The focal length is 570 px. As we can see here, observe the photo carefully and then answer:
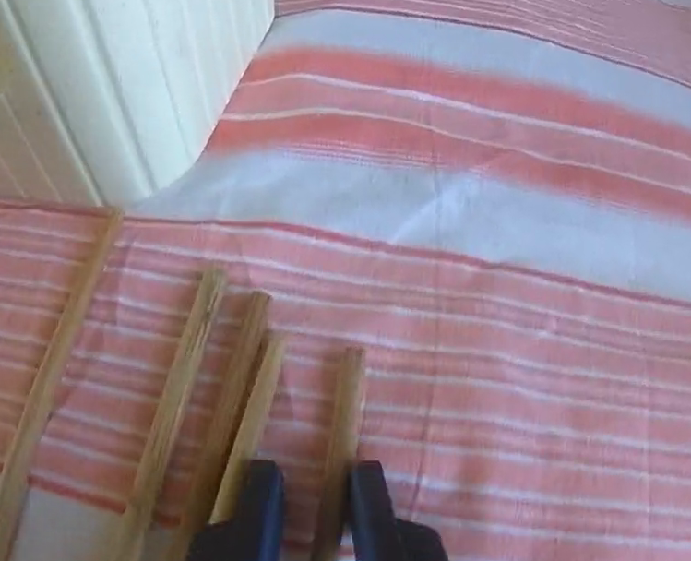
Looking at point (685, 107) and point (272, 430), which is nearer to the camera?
point (272, 430)

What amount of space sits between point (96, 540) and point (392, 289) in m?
0.096

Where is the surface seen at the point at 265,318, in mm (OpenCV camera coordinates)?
(-20, 10, 141)

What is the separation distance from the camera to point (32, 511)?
0.369 feet

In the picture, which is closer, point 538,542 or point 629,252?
point 538,542

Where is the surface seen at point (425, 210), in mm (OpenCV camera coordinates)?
(23, -20, 158)

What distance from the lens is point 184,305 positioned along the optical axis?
0.466ft

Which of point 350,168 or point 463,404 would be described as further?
point 350,168

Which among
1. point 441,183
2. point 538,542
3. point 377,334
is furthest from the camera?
point 441,183

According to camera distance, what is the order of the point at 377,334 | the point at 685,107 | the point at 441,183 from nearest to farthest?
the point at 377,334 < the point at 441,183 < the point at 685,107

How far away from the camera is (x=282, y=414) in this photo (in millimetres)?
128

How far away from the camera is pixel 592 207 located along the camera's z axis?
161 millimetres

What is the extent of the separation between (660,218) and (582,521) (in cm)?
9.9

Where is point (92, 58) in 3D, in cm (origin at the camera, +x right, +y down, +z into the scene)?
(-5.7, -5.2, 11.4)

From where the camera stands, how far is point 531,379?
0.436ft

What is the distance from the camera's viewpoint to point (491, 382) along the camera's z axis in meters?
0.133

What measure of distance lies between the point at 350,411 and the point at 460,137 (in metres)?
0.095

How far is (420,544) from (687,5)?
305 millimetres

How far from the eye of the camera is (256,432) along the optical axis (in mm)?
125

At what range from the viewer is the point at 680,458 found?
12.2 cm

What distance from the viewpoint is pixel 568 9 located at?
21.9cm

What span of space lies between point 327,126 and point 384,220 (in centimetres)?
4.0

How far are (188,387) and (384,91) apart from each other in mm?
115
